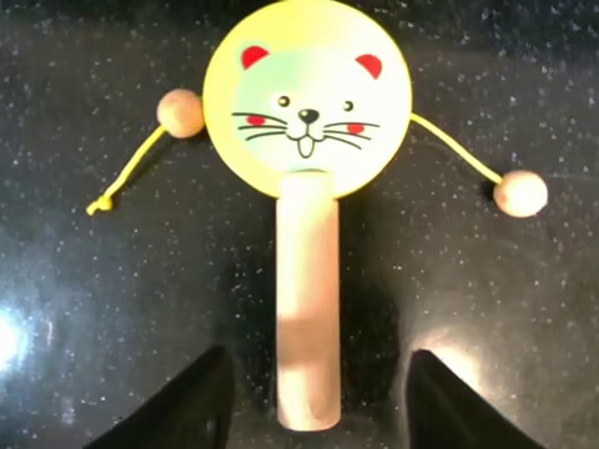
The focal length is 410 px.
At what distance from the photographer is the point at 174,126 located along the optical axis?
0.100m

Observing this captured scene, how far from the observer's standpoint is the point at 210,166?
0.111m

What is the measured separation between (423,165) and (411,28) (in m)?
0.037

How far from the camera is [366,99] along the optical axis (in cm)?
9.7

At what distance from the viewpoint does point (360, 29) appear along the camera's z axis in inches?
3.81

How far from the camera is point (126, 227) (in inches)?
4.40

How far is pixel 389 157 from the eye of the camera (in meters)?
0.099

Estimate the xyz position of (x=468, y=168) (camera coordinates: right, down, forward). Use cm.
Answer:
(4.5, -1.5, 10.7)

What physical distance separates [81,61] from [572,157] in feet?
0.440

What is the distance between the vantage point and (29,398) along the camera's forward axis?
0.113m

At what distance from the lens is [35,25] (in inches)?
4.43

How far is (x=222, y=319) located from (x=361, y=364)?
39mm

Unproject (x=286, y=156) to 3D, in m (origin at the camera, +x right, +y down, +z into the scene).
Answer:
(-0.003, -0.016, 0.097)

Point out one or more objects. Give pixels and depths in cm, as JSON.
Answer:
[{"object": "yellow cat-faced wooden rattle drum", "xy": [306, 106], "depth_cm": 9.7}, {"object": "black desk", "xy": [598, 349], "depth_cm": 10.6}]

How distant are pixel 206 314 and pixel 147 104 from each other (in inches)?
2.31
